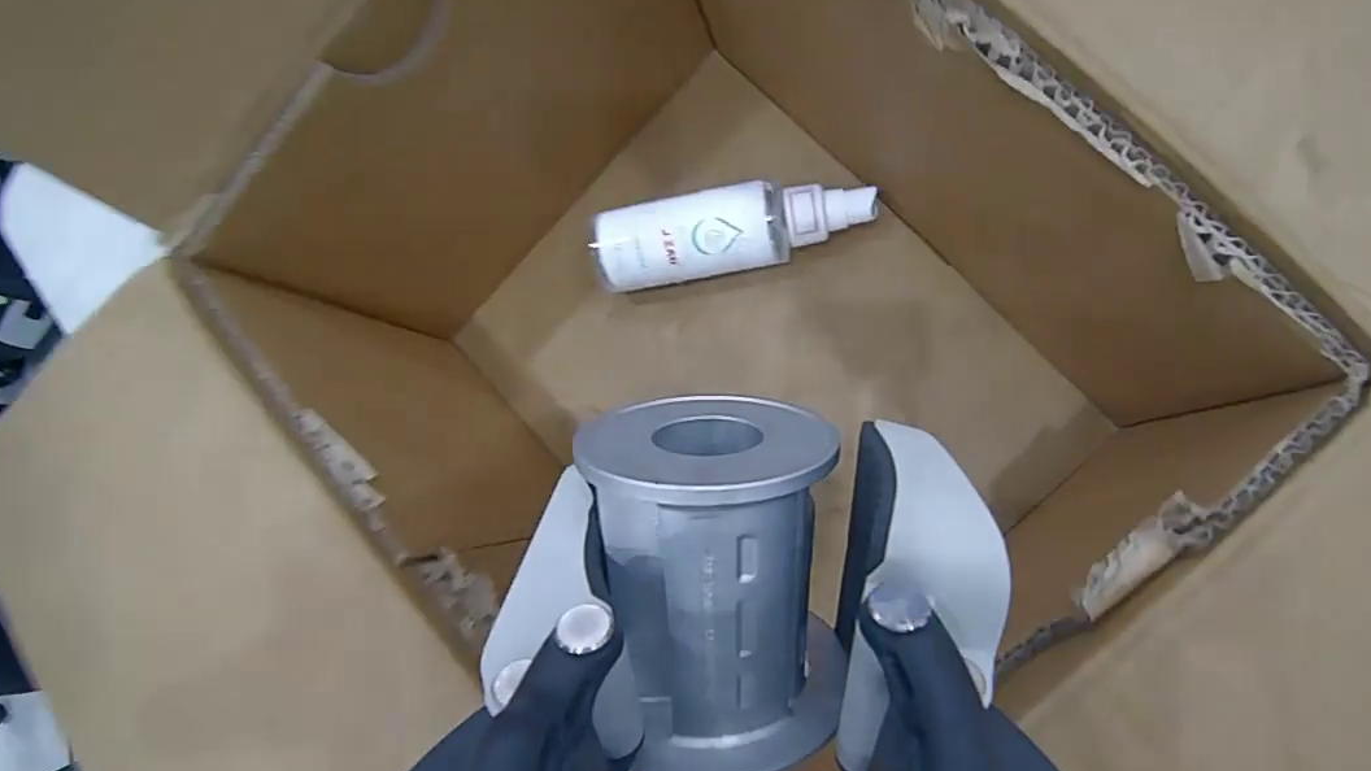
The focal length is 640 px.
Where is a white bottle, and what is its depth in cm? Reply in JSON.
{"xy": [743, 226], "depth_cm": 29.3}
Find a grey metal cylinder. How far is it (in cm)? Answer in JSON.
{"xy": [703, 483], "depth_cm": 9.8}
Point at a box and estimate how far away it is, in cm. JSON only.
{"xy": [1215, 87], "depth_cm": 14.8}
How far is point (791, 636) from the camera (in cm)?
11.2
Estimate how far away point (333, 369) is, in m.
0.25
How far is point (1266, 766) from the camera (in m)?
0.14
